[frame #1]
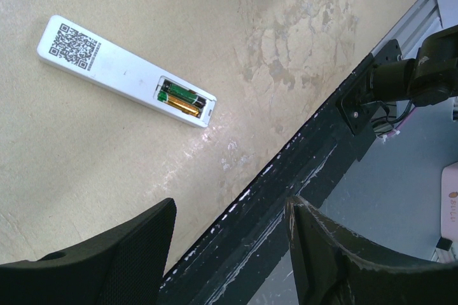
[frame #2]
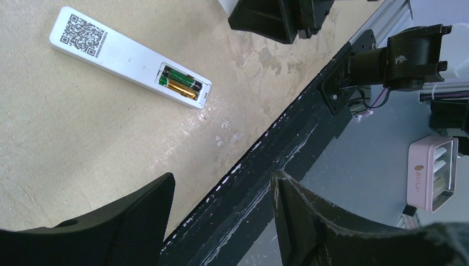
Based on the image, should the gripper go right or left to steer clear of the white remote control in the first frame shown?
Right
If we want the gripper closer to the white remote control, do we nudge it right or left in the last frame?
Left
